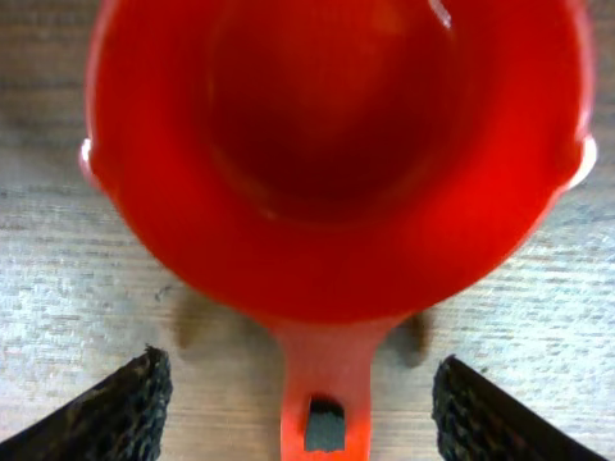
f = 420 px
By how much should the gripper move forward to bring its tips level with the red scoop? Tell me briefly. 0.6 cm forward.
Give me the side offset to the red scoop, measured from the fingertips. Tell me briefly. 0.7 cm right or so.
